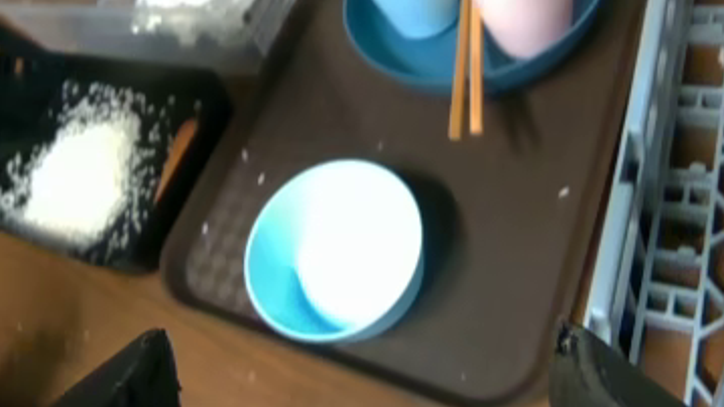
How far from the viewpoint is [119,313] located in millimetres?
519

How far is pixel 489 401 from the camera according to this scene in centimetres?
38.4

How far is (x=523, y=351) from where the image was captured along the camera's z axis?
0.390 metres

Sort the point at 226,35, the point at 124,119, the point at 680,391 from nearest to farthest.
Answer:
the point at 680,391 < the point at 226,35 < the point at 124,119

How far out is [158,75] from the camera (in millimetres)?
614

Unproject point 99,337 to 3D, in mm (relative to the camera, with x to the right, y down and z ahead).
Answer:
(-204, 103, 514)

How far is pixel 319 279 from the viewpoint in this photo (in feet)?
1.500

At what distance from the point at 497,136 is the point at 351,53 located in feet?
0.517

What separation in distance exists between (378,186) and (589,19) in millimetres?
182

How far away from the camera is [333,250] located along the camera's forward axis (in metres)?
0.463

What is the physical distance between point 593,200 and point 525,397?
126 mm

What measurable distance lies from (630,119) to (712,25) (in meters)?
0.160

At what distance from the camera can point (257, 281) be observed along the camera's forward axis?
1.407 feet

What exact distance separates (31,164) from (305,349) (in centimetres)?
38.0

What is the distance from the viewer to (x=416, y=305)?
1.400 feet

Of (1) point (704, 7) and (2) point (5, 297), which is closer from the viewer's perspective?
(1) point (704, 7)

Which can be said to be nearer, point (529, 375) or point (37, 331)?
point (529, 375)

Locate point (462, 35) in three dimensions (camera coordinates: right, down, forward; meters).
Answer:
(0.071, -0.120, 0.455)

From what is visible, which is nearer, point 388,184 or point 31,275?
point 388,184

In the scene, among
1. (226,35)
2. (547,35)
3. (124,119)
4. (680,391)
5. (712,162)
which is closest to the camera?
(680,391)

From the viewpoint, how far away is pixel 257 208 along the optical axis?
51.0 cm

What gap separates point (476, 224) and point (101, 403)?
0.377 meters

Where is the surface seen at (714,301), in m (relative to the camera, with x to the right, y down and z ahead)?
(0.187, 0.051, 0.354)
